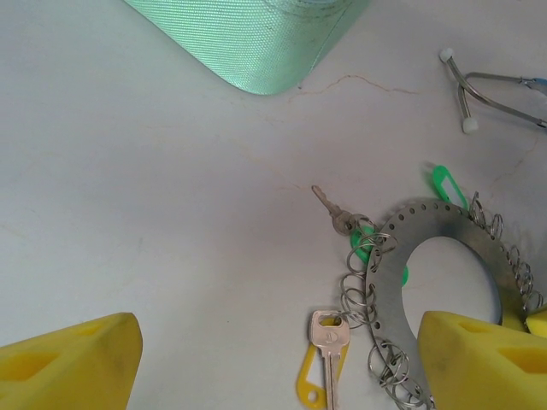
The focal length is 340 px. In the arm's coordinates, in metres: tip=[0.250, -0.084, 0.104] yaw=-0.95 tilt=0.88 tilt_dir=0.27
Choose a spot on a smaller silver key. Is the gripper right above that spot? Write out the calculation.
Smaller silver key: pixel (329, 337)
Going straight down, the gripper lands at: (212, 330)
Gap right in the picture ≈ 0.067 m
Gap up in the picture ≈ -0.005 m
Picture right, in the arm's axes = (cos(yaw), sin(yaw)) = (cos(-0.95), sin(-0.95)) = (0.582, -0.813)
Picture up, in the arm's axes = (-sin(yaw), cos(yaw)) = (0.813, 0.582)
Move = gap right × picture right + gap up × picture up = 0.067 × (0.582, -0.813) + (-0.005) × (0.813, 0.582) = (0.035, -0.057) m
Goal = tip + move = (0.250, -0.084) + (0.035, -0.057) = (0.285, -0.141) m
Length of the move = √(0.035² + (-0.057)²) = 0.067 m
Lined up (within 0.02 m)? 0.067 ≥ 0.02, so no
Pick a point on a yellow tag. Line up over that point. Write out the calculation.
Yellow tag: pixel (310, 390)
Going straight down, the gripper lands at: (212, 330)
Gap right in the picture ≈ 0.054 m
Gap up in the picture ≈ -0.031 m
Picture right, in the arm's axes = (cos(yaw), sin(yaw)) = (cos(-0.95), sin(-0.95)) = (0.582, -0.813)
Picture up, in the arm's axes = (-sin(yaw), cos(yaw)) = (0.813, 0.582)
Move = gap right × picture right + gap up × picture up = 0.054 × (0.582, -0.813) + (-0.031) × (0.813, 0.582) = (0.006, -0.062) m
Goal = tip + move = (0.250, -0.084) + (0.006, -0.062) = (0.256, -0.146) m
Length of the move = √(0.006² + (-0.062)²) = 0.062 m
Already lined up (within 0.02 m)? 0.062 ≥ 0.02, so no
